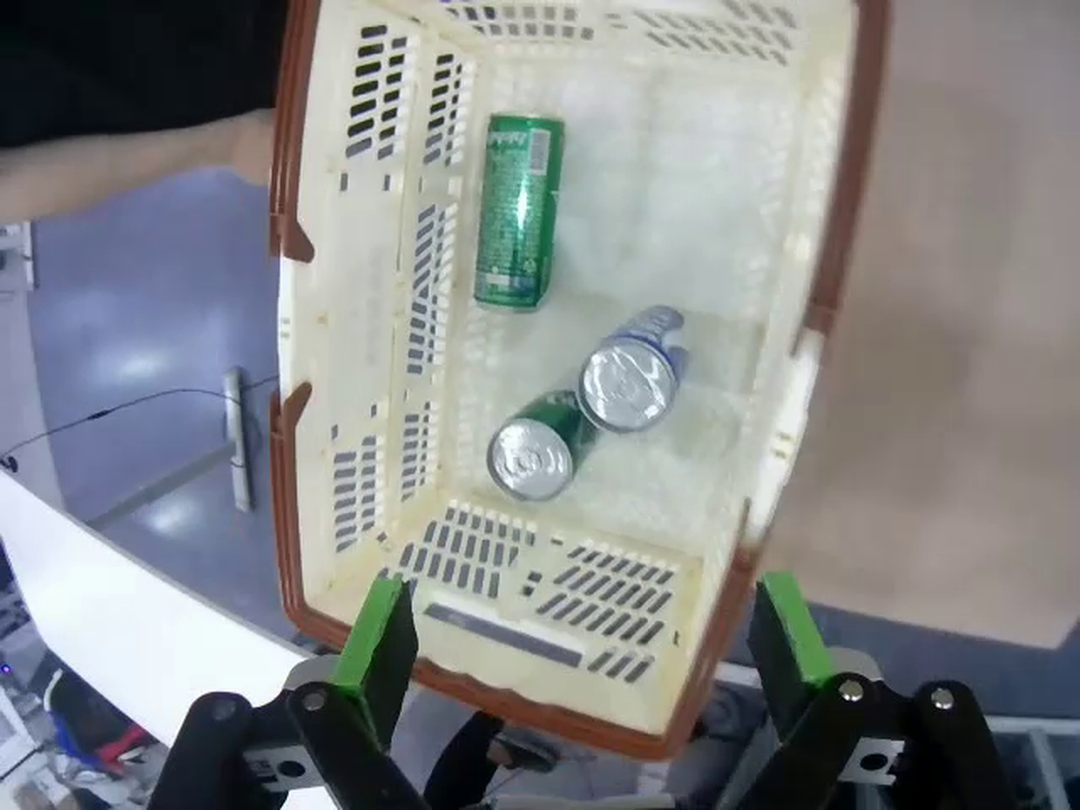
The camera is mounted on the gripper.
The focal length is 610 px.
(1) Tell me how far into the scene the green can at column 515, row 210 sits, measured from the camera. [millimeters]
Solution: 376 mm
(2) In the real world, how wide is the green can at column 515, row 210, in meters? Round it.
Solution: 0.05 m
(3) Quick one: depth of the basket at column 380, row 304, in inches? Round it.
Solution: 14 in
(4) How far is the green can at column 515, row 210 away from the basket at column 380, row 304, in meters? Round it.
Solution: 0.10 m
